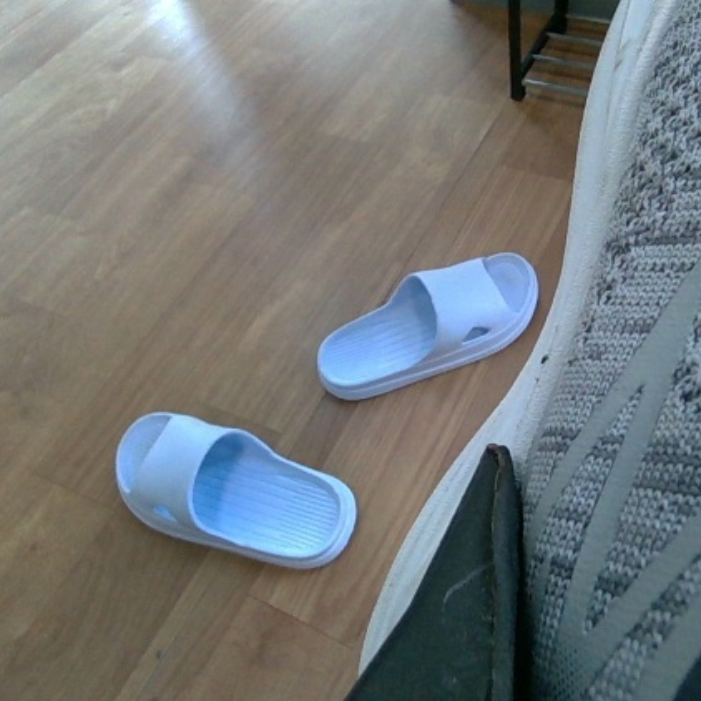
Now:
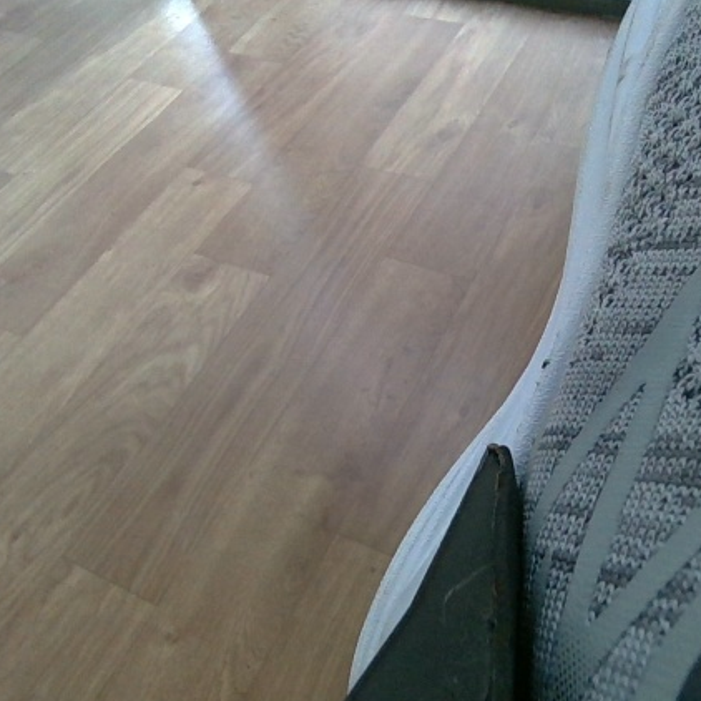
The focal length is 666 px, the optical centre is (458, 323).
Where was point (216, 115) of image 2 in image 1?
[216, 116]
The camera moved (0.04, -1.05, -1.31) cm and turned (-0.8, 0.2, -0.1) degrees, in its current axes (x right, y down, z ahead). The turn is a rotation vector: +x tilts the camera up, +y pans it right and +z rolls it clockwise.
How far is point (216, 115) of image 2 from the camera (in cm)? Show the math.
Same point in image 1: (216, 116)
Lens distortion: small
With the camera's turn undone = (216, 116) rotated by (0.8, -0.2, 0.1) degrees = (213, 105)
Shift in y = 105 - 115 = -10 px
Pixels from centre = 105 - 323 = -218 px
Depth = (focal length × move down - pixels from centre × move ahead) / shift = (666 × (-1.05) - (-218) × (-1.31)) / (-10) = (-699.3 - 285.58) / (-10) = -984.88 / (-10) = 98.5 cm
